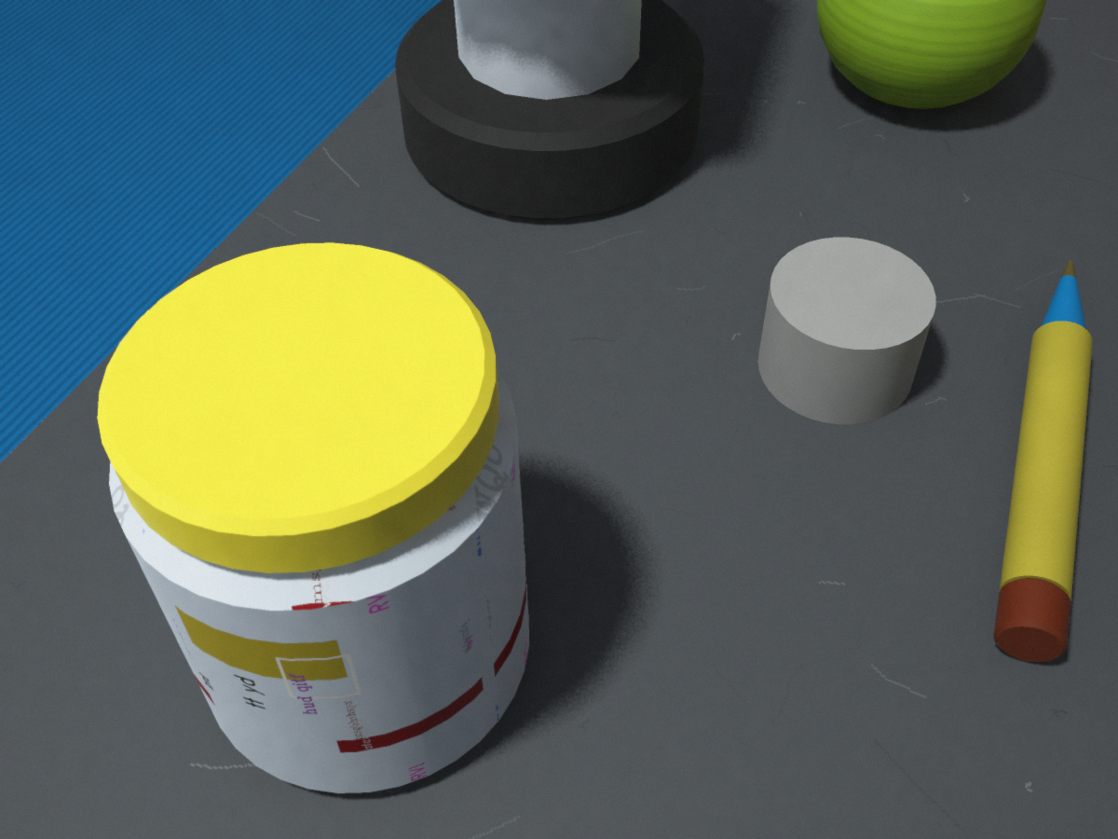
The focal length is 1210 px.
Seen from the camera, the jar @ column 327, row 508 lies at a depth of 20.0 cm.
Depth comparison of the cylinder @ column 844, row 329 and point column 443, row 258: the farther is point column 443, row 258.
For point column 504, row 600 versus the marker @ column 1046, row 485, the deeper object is the marker @ column 1046, row 485.
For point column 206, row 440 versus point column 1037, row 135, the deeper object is point column 1037, row 135.
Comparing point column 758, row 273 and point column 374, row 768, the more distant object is point column 758, row 273.
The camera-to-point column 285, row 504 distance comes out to 20.0 cm.
